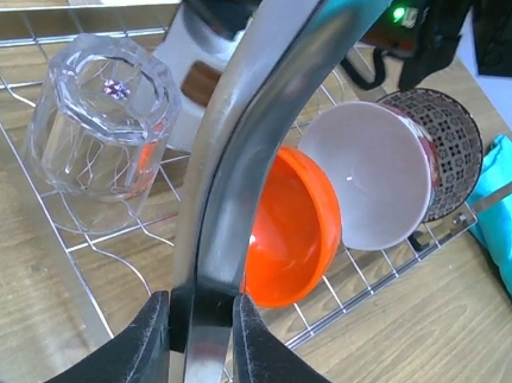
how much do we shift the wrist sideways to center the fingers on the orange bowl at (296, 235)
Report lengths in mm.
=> 53 mm to the right
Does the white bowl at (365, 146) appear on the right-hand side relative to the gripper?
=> Yes
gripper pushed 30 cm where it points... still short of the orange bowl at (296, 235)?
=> No
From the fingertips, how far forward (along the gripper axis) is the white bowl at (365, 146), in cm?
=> Around 19.3 cm
